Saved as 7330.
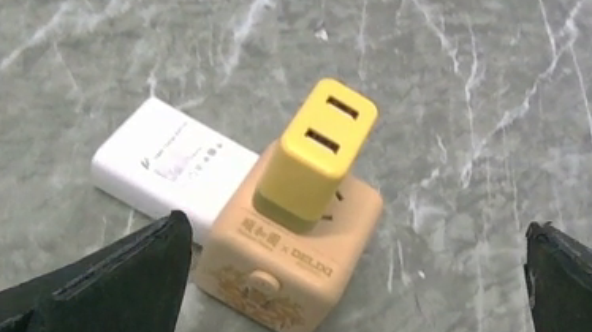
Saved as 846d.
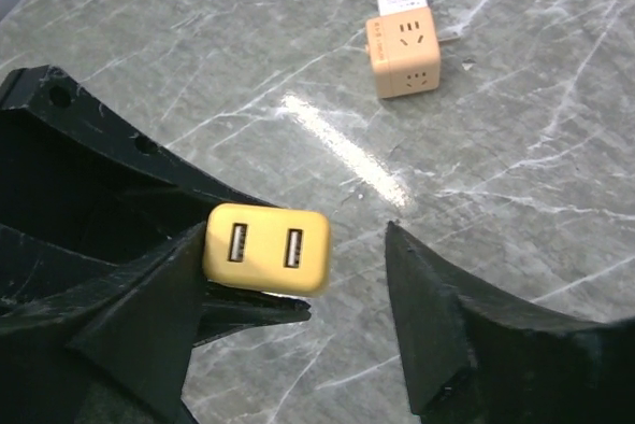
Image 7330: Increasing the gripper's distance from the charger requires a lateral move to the right.
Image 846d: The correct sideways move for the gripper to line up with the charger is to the right.
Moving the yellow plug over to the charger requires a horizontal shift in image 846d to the right.
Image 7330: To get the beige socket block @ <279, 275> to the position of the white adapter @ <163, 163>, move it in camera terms 0.056 m to the left, 0.043 m up and 0.035 m forward.
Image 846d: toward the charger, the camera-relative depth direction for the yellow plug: farther
